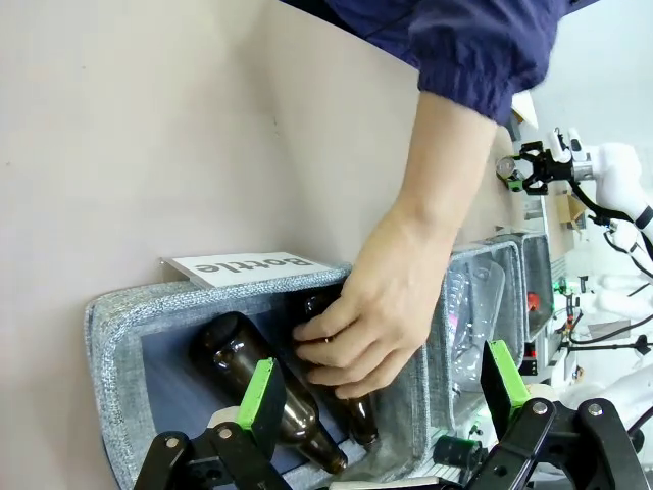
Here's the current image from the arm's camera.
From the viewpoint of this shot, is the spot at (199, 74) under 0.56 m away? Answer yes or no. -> yes
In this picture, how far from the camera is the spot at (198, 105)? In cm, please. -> 29 cm
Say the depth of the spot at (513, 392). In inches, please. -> 4 in
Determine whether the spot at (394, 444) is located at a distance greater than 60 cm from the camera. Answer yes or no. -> no
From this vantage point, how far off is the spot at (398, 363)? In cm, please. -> 30 cm
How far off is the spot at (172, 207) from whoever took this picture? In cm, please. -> 27 cm
